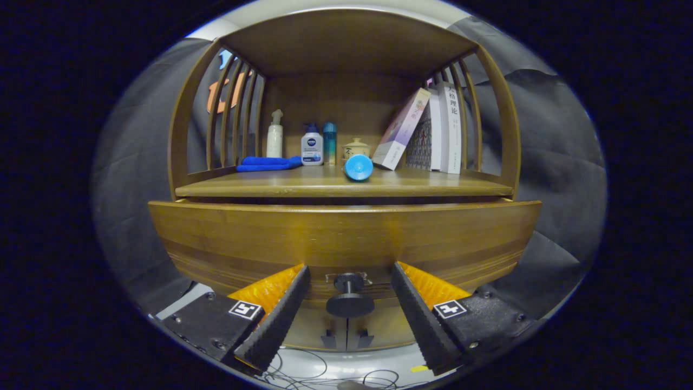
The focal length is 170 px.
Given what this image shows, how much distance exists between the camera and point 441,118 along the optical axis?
1.081 feet

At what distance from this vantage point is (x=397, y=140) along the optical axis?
33.1 centimetres

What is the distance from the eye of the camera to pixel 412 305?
0.262 ft

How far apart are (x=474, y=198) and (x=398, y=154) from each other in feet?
0.648

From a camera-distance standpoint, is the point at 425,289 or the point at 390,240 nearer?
the point at 425,289

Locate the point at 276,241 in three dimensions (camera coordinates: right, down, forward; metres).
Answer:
(-0.061, 0.041, 0.129)

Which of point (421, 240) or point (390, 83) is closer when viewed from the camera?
point (421, 240)

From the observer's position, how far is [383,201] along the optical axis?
0.174m

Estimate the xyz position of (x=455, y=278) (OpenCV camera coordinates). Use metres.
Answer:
(0.121, 0.108, 0.153)

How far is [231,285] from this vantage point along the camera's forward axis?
143mm

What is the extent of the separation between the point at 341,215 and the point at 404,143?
0.907ft

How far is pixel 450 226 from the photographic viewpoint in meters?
0.132

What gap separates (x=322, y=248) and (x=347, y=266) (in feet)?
0.094

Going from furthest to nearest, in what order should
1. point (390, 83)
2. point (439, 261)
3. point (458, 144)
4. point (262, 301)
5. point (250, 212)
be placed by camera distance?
point (390, 83) → point (458, 144) → point (439, 261) → point (250, 212) → point (262, 301)

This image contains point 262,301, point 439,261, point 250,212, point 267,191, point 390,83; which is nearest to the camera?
point 262,301

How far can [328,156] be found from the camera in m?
0.480

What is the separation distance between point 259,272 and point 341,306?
0.090m

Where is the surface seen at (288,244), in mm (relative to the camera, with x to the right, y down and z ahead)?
(-50, 44, 130)

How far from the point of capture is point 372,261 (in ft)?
0.453

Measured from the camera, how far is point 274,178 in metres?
0.228

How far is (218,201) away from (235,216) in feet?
0.223

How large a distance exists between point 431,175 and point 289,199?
0.809 ft

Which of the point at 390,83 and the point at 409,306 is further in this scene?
the point at 390,83
